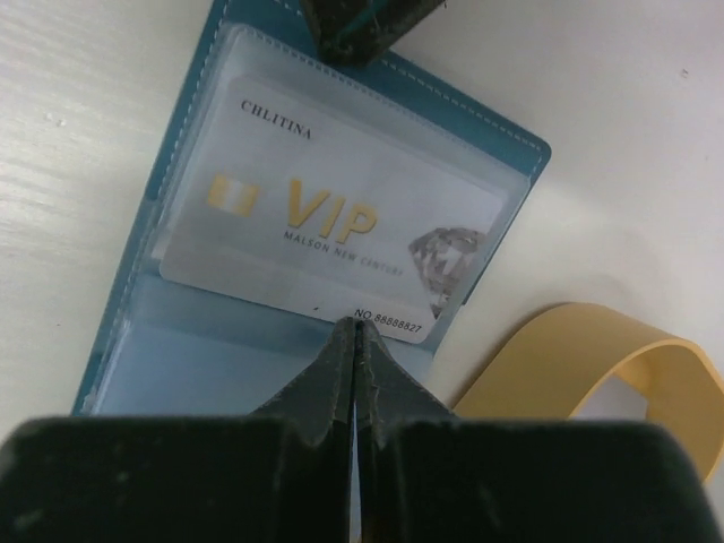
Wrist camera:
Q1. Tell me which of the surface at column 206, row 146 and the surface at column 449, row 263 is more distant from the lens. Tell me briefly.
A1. It's the surface at column 449, row 263.

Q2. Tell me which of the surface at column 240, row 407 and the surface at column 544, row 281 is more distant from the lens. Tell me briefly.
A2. It's the surface at column 544, row 281.

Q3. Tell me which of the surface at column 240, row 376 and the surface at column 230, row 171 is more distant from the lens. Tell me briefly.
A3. It's the surface at column 240, row 376.

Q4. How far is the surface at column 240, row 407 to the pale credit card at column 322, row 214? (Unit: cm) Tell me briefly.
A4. That's roughly 6.2 cm.

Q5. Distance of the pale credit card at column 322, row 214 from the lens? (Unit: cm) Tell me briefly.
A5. Approximately 13.2 cm.

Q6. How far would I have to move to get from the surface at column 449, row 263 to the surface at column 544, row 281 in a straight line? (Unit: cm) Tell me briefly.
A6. They're about 5.4 cm apart.

